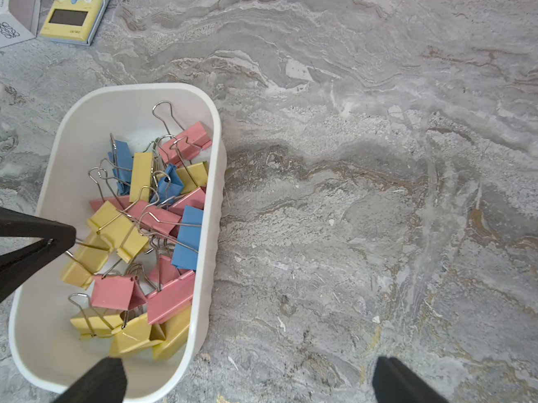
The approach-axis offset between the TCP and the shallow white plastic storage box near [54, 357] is 4 in.
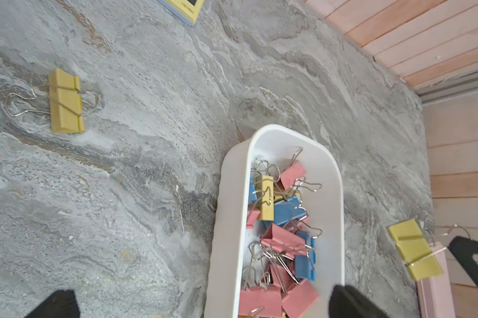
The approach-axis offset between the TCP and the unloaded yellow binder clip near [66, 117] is 6 in.
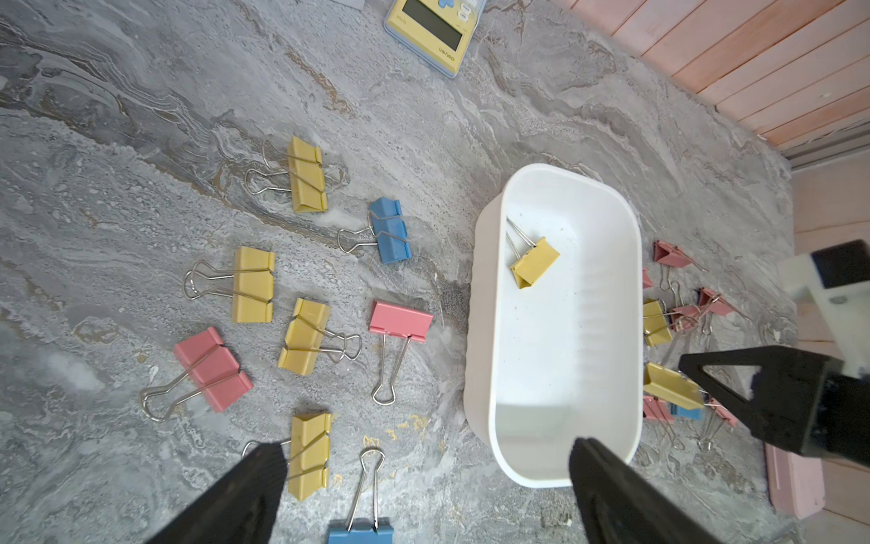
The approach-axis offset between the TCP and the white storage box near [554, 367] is 7 in.
